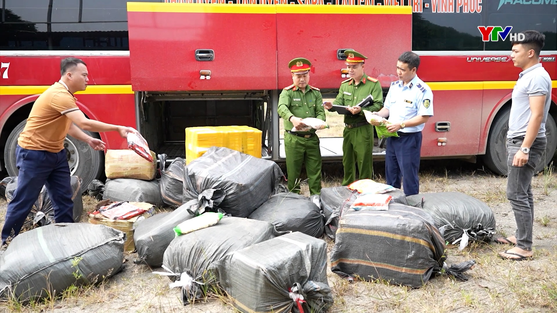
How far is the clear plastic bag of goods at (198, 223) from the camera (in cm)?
323.4
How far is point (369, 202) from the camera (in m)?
3.406
